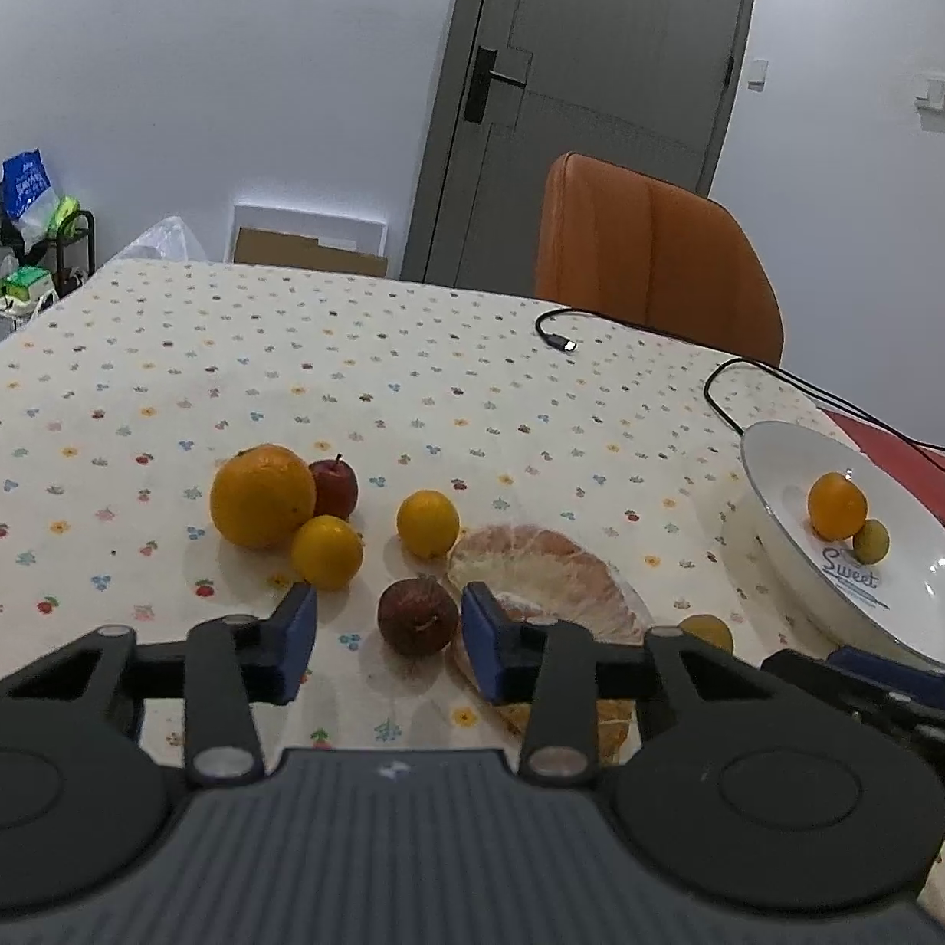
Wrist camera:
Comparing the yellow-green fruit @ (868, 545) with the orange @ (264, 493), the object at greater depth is the yellow-green fruit.
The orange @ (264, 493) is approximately 3.9 cm in width.
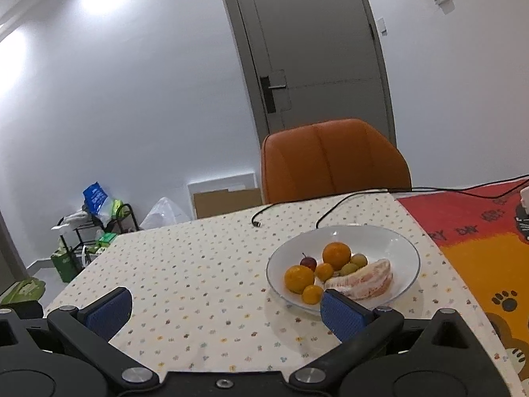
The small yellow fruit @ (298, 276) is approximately 3.8 cm in width.
